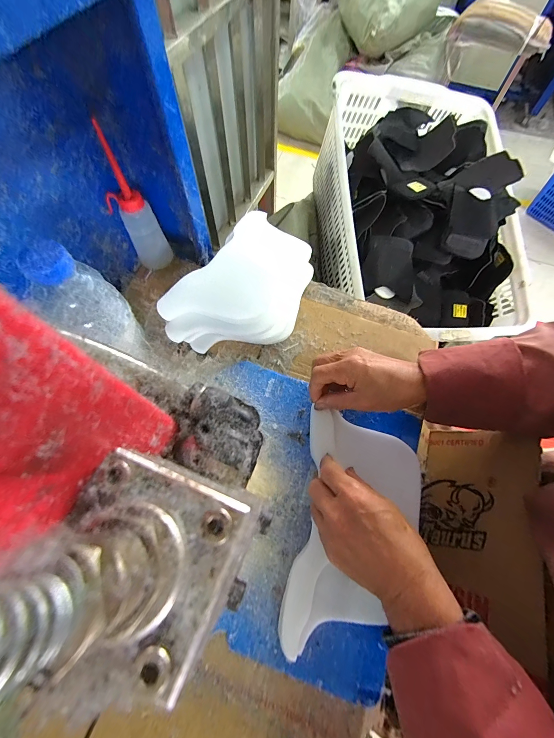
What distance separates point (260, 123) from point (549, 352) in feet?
2.805

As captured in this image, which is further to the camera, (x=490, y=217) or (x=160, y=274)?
(x=490, y=217)

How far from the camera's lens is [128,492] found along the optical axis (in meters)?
0.060

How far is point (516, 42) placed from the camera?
1.240m

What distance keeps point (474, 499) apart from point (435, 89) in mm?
839

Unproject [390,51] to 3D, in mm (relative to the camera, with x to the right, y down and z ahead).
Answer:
(551, -1541, 1441)

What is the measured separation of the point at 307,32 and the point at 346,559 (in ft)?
8.391

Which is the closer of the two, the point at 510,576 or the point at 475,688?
the point at 475,688

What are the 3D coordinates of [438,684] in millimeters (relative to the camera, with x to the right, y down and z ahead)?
(110, 217, 204)

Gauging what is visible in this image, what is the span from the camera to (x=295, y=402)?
402mm

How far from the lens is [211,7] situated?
47.2cm

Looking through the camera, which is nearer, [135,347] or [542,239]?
[135,347]

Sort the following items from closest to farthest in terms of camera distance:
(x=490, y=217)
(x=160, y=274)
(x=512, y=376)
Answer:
(x=512, y=376) < (x=160, y=274) < (x=490, y=217)

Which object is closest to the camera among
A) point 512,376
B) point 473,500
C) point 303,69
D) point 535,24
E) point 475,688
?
point 475,688

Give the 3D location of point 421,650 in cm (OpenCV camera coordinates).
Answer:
(10.5, 20.5, 21.6)

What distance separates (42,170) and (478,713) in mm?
581

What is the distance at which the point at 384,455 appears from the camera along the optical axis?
36.6 centimetres

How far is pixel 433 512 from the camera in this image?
407 mm

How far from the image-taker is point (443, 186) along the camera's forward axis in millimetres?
620

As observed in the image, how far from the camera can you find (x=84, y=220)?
378mm

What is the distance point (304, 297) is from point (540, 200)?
1.707m

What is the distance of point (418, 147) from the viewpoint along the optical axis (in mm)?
636

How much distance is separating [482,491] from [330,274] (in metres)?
0.515
